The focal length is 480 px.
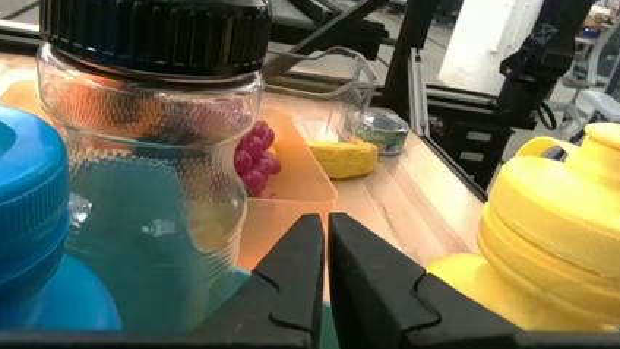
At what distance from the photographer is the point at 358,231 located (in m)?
0.094

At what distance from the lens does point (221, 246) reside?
169 mm

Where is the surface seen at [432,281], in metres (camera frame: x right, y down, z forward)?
(0.018, 0.016, 0.074)

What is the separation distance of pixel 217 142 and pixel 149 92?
0.028 m

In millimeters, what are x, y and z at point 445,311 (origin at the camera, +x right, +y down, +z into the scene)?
(18, 18, 65)

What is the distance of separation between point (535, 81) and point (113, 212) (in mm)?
852

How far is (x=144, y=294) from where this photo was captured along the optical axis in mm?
152

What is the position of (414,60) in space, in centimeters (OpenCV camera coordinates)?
(16.8, -18.5, 76.6)

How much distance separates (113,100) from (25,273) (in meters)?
0.054

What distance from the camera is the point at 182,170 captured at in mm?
143

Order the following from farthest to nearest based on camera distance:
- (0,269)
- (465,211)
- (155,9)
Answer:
(465,211), (155,9), (0,269)

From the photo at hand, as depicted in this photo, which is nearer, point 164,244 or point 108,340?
point 108,340

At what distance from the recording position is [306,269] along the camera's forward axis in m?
0.077

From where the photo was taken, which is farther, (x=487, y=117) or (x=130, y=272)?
(x=487, y=117)

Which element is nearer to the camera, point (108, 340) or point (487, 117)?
point (108, 340)

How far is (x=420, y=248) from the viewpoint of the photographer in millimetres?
440

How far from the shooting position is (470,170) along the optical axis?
867 mm

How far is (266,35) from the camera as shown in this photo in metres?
0.143

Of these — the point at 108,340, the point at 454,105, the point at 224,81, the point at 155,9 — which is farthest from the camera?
the point at 454,105

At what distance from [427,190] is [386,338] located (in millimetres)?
500

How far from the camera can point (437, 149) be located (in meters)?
0.678

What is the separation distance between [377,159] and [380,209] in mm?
126

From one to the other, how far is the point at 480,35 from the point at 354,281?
4.647m
